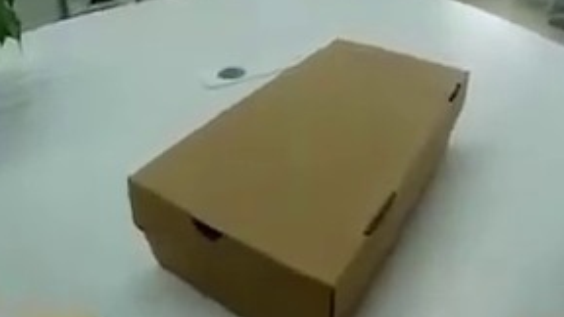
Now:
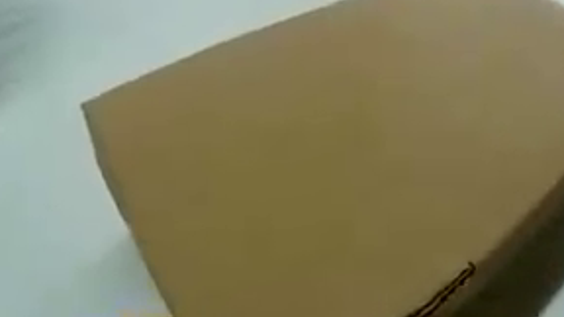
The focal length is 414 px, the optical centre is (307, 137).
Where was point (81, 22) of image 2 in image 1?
[55, 120]
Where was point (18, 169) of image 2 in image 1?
out of view
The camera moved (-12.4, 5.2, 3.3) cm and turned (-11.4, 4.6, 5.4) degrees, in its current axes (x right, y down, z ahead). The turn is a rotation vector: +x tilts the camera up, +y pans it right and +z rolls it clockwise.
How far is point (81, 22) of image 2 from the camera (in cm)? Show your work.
In image 1: (55, 120)
Lens distortion: too large to triangulate
Depth by eye ≈ 42.2 cm
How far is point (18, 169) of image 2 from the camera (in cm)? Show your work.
In image 1: out of view, so can't triangulate
Depth by eye ≈ 26.2 cm
